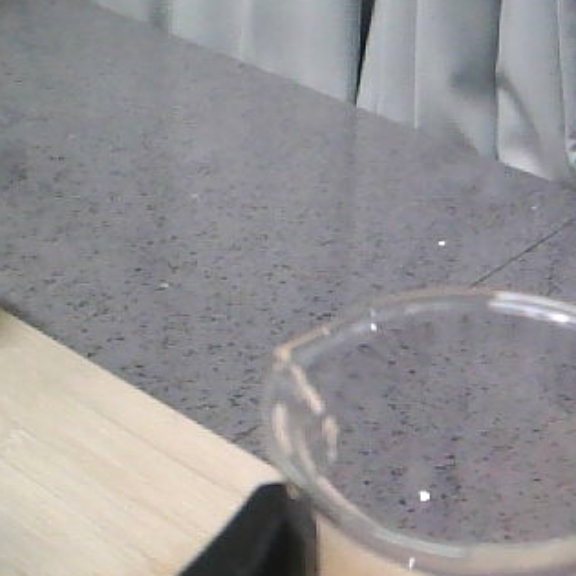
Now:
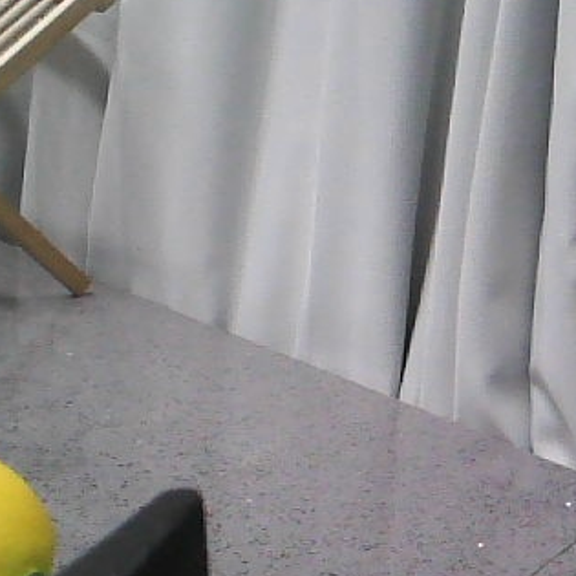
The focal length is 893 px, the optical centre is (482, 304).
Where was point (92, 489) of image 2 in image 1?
[21, 180]
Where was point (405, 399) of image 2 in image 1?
[362, 105]
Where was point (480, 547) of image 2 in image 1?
[441, 245]
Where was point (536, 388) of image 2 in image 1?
[503, 91]
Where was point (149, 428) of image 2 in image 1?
[81, 124]
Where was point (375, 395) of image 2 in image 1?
[330, 100]
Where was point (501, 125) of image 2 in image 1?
out of view
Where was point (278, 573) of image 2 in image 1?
[229, 264]
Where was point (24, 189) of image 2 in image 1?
out of view
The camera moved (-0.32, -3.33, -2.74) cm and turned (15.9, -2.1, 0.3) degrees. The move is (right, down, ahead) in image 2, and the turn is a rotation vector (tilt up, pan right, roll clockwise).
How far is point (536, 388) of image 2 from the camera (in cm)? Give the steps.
Match in image 1: (503, 91)
Lens distortion: small
Corrected for the turn = (503, 91) rotated by (-15.9, 2.1, -0.3) degrees = (535, 342)
Disparity in y = 342 − 388 = -46 px
Pixels from centre = 342 − 304 = 38 px
Depth = (focal length × move down − pixels from centre × move ahead) / disparity = (893 × (-3.33) − 38 × (-2.74)) / (-46) = (-2973.69 − (-104.12)) / (-46) = -2869.57 / (-46) = 62.4 cm
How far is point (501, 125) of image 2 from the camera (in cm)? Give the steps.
Match in image 1: out of view, so can't triangulate
Estimated depth ≈ 59.1 cm
